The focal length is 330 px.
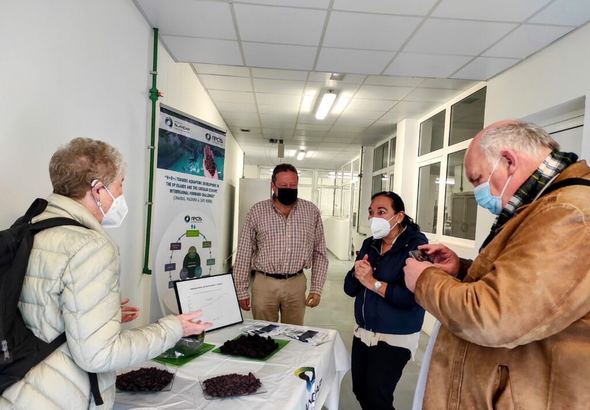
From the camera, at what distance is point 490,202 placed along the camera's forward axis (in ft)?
3.38

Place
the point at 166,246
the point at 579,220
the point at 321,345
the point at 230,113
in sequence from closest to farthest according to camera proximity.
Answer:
the point at 579,220 → the point at 321,345 → the point at 166,246 → the point at 230,113

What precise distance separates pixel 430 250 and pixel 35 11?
1.79 meters

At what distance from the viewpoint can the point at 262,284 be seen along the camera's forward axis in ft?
7.63

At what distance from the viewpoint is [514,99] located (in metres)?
3.00

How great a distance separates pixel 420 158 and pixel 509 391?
15.9 feet

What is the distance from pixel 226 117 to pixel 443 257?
4908mm

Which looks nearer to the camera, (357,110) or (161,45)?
(161,45)

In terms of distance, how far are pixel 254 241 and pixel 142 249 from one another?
86 centimetres

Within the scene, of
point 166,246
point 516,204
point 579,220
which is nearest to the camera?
point 579,220

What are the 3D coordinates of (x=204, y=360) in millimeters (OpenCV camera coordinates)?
(-385, 662, 1406)

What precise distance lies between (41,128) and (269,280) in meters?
1.55

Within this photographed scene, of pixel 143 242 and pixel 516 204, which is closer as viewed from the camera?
pixel 516 204

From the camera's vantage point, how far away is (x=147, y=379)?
116 cm

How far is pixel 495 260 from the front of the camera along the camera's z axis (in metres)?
0.91

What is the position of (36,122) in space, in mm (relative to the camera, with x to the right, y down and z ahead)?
(-1009, -321, 1293)

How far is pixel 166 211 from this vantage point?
233 cm

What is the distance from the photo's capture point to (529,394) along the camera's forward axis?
841 mm

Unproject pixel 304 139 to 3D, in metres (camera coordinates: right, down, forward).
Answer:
(0.20, -1.42, 7.13)

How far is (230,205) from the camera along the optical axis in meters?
6.74

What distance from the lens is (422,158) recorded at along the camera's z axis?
5250 millimetres

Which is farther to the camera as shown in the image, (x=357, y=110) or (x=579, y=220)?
(x=357, y=110)

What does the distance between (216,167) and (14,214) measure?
67.5 inches
